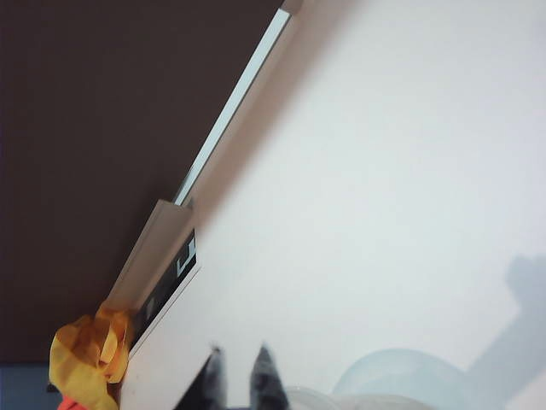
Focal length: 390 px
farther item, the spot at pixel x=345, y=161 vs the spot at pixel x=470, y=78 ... The spot at pixel x=345, y=161
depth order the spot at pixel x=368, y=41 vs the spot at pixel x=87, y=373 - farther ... The spot at pixel x=87, y=373
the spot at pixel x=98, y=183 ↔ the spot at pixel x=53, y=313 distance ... 17.1 inches
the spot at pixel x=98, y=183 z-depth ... 22.1 inches
